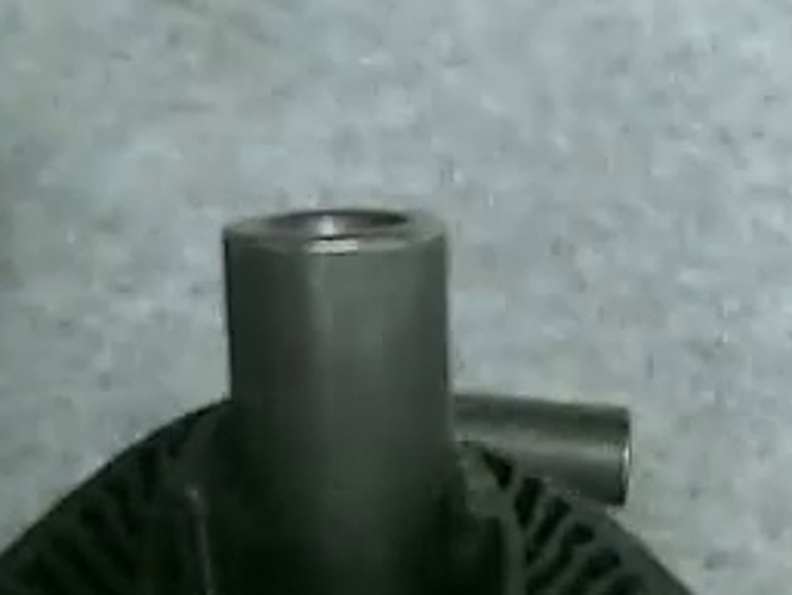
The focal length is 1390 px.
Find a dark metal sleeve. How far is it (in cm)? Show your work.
Location: (337, 457)
Edge pixels: (222, 448), (452, 433)
Size in the image = sqrt((452 - 222)^2 + (448 - 433)^2) = 230 px
Actual size: about 1.9 cm
Depth = focal length * actual size / size in the image = 1390 * 1.9 / 230 = 11.5 cm
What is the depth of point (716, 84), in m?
0.34
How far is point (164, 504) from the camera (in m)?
0.11
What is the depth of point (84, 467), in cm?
25.2
